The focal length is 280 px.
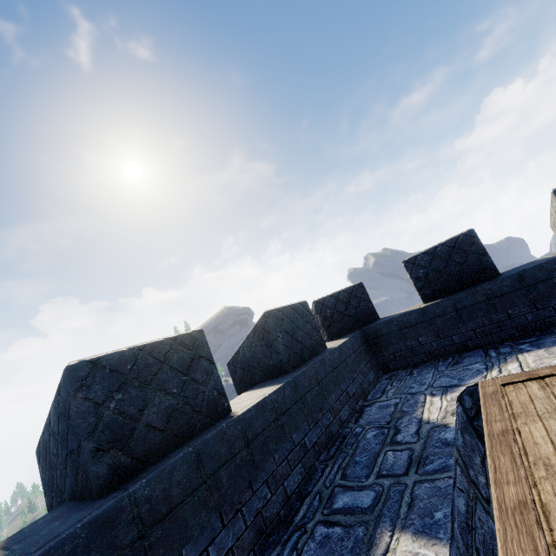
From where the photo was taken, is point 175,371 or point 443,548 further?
point 175,371

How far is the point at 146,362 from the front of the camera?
256 centimetres

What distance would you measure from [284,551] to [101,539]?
1399 millimetres

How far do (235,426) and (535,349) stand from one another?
427 centimetres

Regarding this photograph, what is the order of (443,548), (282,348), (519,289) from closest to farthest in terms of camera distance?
(443,548) < (282,348) < (519,289)

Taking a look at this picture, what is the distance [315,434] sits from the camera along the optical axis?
346cm

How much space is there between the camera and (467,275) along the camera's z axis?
517 cm

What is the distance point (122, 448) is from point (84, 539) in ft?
1.93

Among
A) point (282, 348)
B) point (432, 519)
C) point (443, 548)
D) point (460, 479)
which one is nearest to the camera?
point (443, 548)

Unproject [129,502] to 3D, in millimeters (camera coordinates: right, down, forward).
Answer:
(-971, 1463, 1812)

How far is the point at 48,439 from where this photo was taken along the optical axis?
241cm

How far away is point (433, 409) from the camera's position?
3.48 meters

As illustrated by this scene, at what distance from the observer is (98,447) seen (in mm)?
2037

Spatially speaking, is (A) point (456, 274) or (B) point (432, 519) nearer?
(B) point (432, 519)

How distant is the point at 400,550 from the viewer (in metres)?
1.82

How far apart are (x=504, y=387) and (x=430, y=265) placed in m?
2.71

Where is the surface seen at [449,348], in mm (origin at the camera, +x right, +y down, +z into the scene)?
(3187, 1315, 5164)

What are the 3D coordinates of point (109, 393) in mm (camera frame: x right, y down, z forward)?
(-1355, 928, 2240)

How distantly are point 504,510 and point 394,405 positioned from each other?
7.86ft

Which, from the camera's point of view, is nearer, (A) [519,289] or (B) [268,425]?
(B) [268,425]

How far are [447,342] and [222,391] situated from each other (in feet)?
14.2

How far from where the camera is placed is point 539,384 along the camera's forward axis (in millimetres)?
3047

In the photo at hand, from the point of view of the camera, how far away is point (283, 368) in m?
4.11
